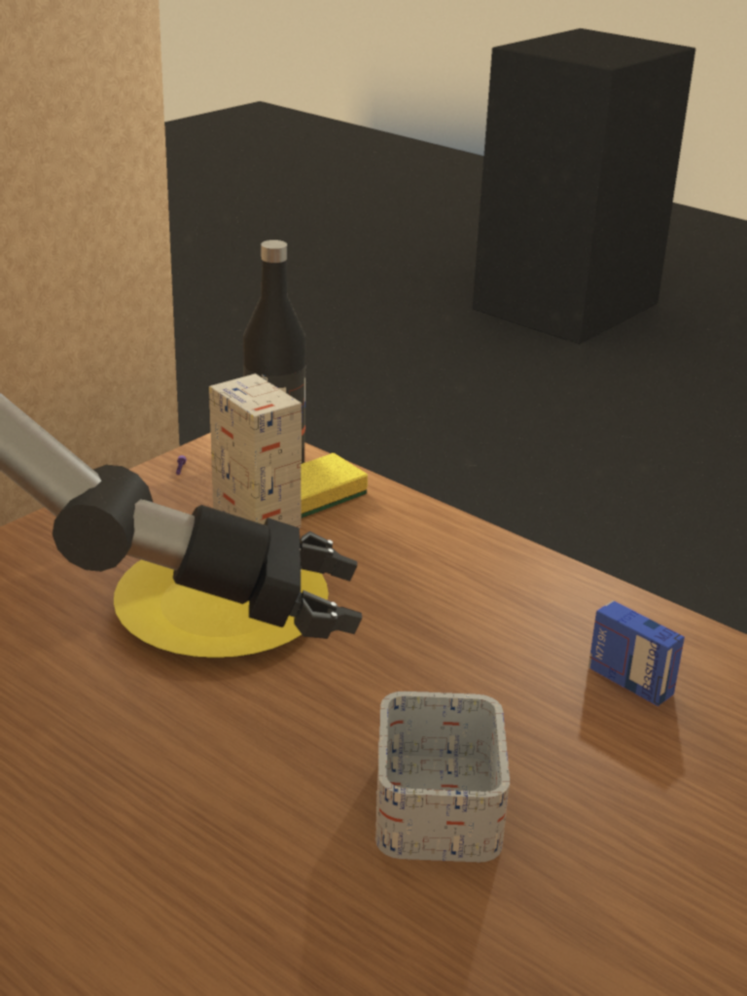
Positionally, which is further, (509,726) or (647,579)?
(647,579)

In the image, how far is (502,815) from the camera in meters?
1.076

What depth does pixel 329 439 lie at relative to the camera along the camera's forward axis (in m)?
3.777

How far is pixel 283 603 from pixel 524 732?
31.3cm

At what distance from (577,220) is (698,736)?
3.259 m

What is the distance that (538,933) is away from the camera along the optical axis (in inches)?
40.46

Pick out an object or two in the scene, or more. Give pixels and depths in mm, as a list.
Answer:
- sponge (330, 483): 1588 mm
- box (635, 652): 1276 mm

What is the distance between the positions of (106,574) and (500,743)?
21.34 inches

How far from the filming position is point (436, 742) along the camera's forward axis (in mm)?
1192

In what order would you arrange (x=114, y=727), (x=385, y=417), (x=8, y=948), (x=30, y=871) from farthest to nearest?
(x=385, y=417), (x=114, y=727), (x=30, y=871), (x=8, y=948)

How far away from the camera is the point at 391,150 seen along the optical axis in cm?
655.4

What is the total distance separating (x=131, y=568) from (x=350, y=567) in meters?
0.376

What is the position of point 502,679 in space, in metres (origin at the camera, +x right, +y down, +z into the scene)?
(0.130, 0.182, 1.309)

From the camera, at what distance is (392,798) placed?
106.2 cm

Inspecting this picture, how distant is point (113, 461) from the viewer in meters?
1.855

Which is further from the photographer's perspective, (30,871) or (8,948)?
(30,871)

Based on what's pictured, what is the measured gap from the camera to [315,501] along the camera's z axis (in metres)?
1.573

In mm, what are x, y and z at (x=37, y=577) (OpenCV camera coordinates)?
(-372, 88, 1441)
